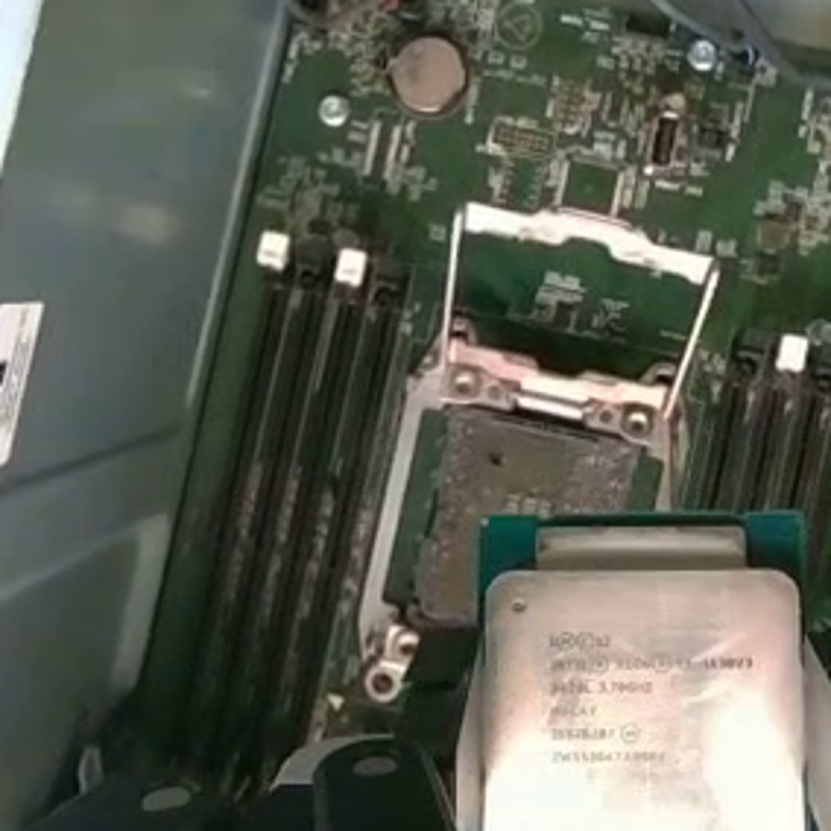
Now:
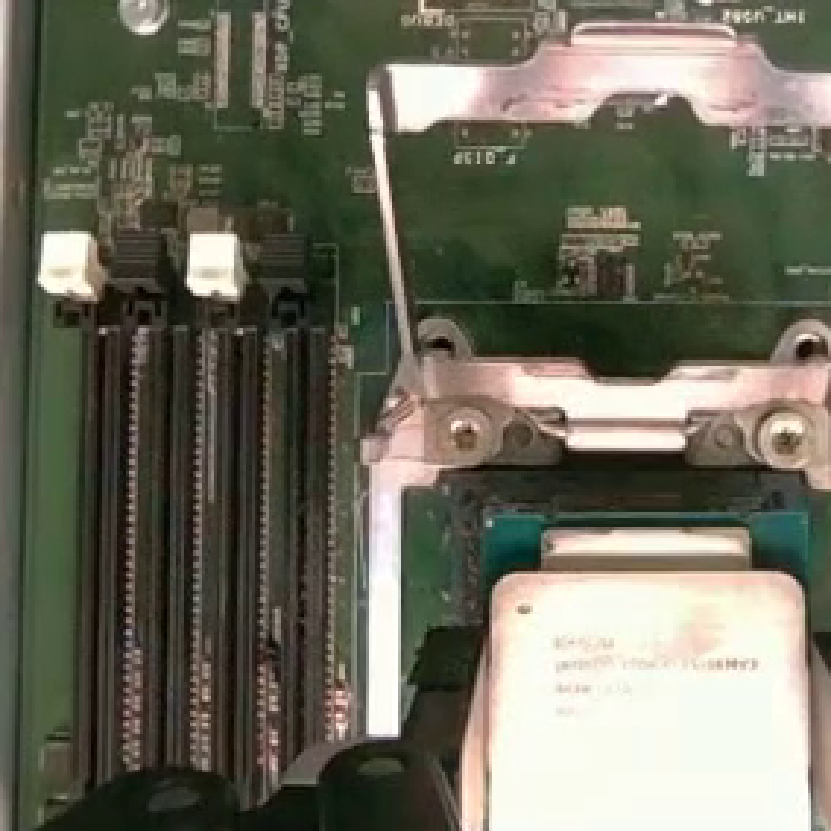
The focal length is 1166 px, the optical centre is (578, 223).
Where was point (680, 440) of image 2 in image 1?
[580, 413]
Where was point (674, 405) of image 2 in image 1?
[580, 393]
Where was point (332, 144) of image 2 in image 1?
[423, 210]
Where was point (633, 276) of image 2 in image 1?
[575, 317]
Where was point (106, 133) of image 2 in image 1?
[299, 175]
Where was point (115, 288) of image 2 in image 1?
[294, 267]
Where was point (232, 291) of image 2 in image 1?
[356, 282]
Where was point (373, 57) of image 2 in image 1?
[456, 164]
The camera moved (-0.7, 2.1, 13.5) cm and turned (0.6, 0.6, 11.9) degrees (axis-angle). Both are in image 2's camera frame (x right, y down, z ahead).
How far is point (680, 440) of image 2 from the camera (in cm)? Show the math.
Match in image 1: (580, 413)
Lens distortion: small
Corrected for the turn = (580, 413) rotated by (-0.6, -0.6, -11.9) degrees = (608, 422)
Shift in x = 608 - 680 = -72 px
Pixels from centre = 608 - 578 = 30 px
Depth = (focal length * move right - pixels from centre * move ahead) / shift = (1166 * (-0.7) - 30 * 13.5) / (-72) = (-816.2 - 405) / (-72) = -1221.2 / (-72) = 17.0 cm
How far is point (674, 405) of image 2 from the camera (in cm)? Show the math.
Match in image 1: (580, 393)
Lens distortion: small
Corrected for the turn = (580, 393) rotated by (-0.6, -0.6, -11.9) degrees = (604, 403)
Shift in x = 604 - 674 = -70 px
Pixels from centre = 604 - 578 = 26 px
Depth = (focal length * move right - pixels from centre * move ahead) / shift = (1166 * (-0.7) - 26 * 13.5) / (-70) = (-816.2 - 351) / (-70) = -1167.2 / (-70) = 16.7 cm
